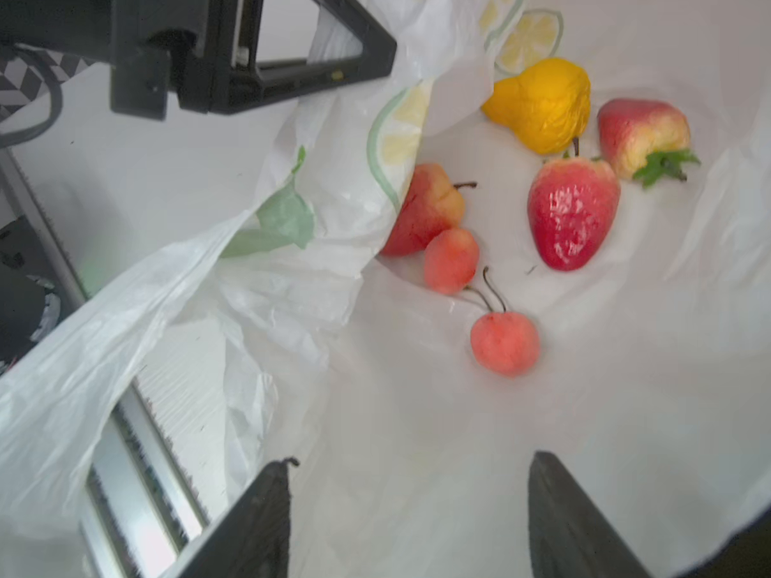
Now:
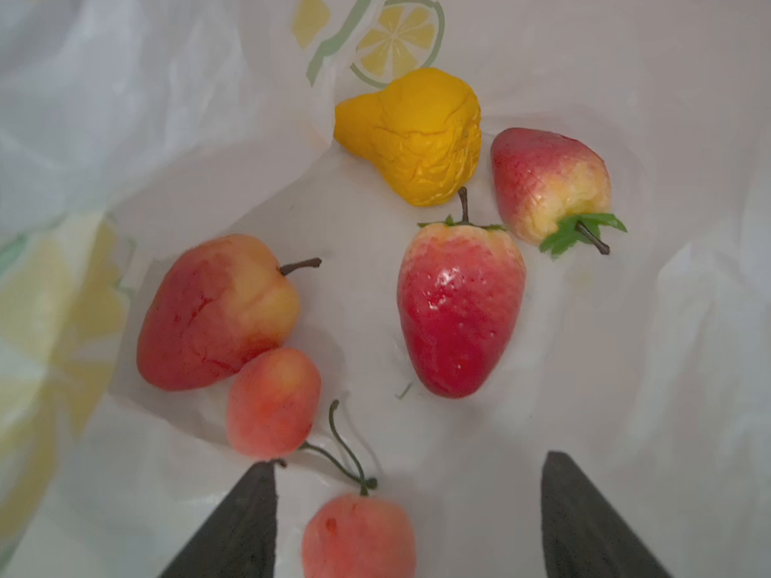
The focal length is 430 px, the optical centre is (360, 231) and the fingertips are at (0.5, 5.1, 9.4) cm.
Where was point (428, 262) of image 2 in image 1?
[550, 179]
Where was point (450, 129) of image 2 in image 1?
[568, 95]
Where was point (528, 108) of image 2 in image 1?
[627, 83]
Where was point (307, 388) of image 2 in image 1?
[468, 253]
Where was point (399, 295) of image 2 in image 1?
[529, 204]
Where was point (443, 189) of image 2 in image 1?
[561, 139]
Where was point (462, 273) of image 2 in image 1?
[574, 185]
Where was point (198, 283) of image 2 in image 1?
[413, 184]
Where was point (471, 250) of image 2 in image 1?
[581, 170]
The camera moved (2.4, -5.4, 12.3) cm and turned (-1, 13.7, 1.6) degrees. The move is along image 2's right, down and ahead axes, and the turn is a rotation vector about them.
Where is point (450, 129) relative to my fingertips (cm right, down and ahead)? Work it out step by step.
Match in image 1: (568, 95)
Lens distortion: small, but non-square pixels can throw off triangulation
Depth ≈ 22.3 cm
Right of the camera ≈ 4.6 cm
Down from the camera ≈ -4.9 cm
From the fingertips = (right, down, depth) - fingertips = (4.6, -4.9, 22.3) - (0.5, 5.1, 9.4) = (4.1, -10.0, 12.9) cm
Would the fingertips close on that exact spot? no
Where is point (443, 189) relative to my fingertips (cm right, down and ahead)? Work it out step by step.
Match in image 1: (561, 139)
Lens distortion: small, but non-square pixels can throw off triangulation
Depth ≈ 23.6 cm
Right of the camera ≈ 4.5 cm
Down from the camera ≈ -2.1 cm
From the fingertips = (right, down, depth) - fingertips = (4.5, -2.1, 23.6) - (0.5, 5.1, 9.4) = (4.0, -7.2, 14.2) cm
Would the fingertips close on that exact spot? no
